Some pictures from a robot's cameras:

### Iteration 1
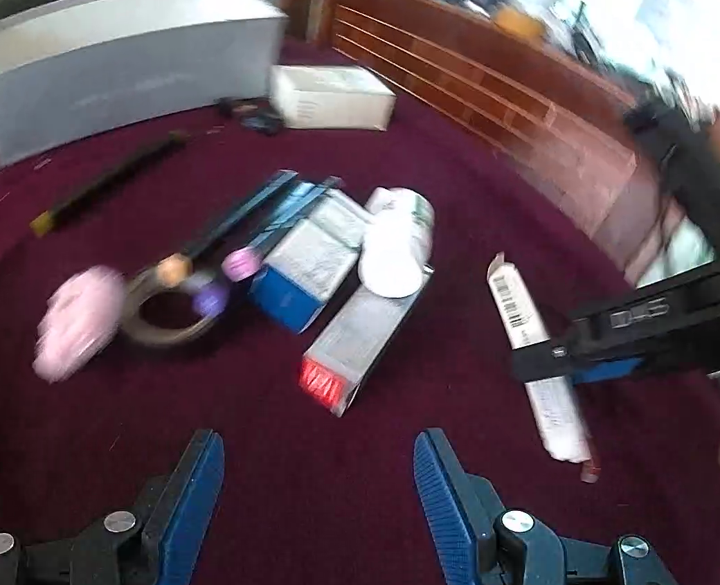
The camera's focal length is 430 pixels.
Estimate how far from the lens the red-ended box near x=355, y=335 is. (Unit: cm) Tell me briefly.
Approximately 19.0 cm.

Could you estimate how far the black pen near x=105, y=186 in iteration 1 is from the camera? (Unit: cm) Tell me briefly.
About 26.0 cm from the camera.


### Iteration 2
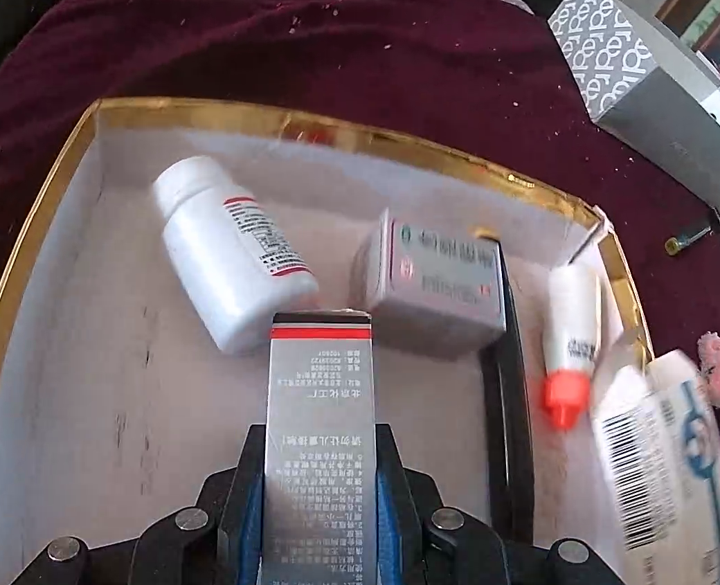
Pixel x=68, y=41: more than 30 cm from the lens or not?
No


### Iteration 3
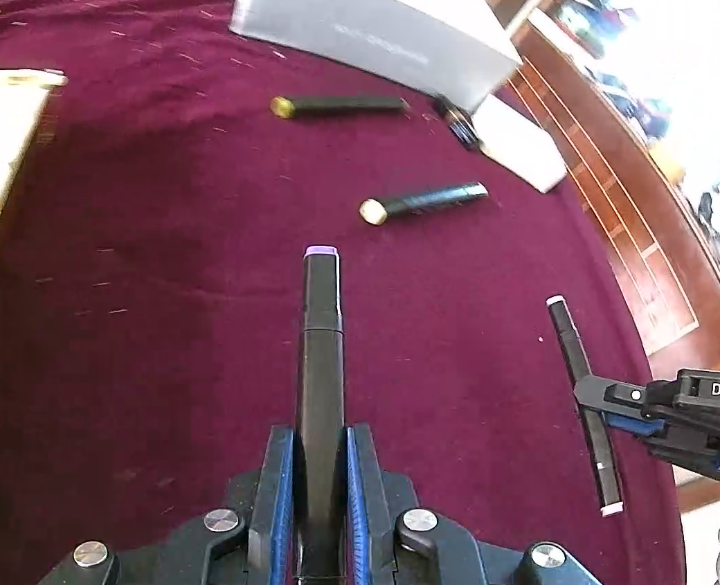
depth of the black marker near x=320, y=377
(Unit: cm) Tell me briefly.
Roughly 12.3 cm from the viewpoint.

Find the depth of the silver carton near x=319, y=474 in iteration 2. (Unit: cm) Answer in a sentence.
It's roughly 8.7 cm from the lens.


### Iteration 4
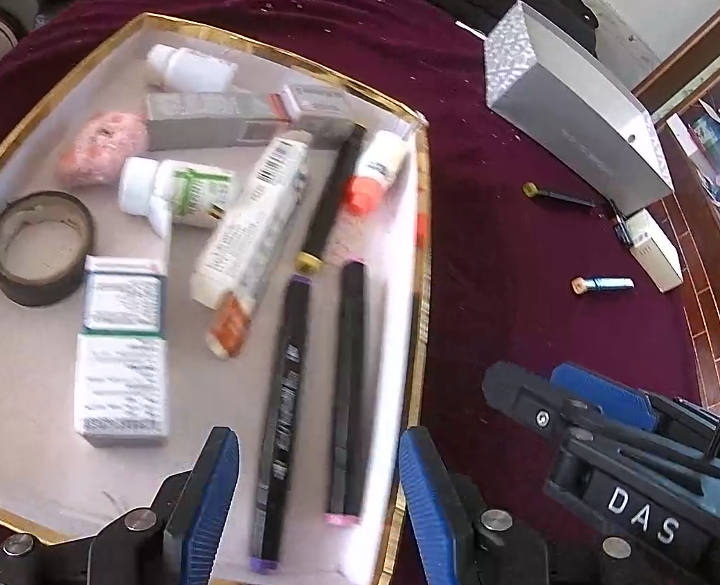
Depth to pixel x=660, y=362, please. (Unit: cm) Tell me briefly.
Approximately 43.3 cm.


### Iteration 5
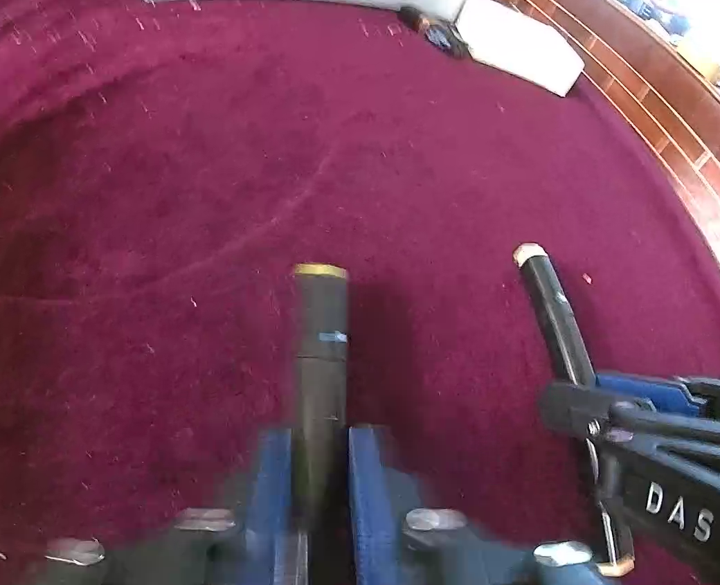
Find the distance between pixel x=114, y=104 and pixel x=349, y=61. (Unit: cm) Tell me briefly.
~15.3 cm

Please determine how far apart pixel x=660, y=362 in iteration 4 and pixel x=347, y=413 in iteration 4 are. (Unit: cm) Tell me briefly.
approx 45.2 cm

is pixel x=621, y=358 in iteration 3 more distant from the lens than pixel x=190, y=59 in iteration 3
Yes

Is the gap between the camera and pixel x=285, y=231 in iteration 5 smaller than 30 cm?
Yes

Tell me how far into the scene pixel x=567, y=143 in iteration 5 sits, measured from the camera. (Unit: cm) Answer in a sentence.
That's 28.3 cm.

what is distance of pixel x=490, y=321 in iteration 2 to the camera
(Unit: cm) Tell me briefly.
Close to 13.9 cm.

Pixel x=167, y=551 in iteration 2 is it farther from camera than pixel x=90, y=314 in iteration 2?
No

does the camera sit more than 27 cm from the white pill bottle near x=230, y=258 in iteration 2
No

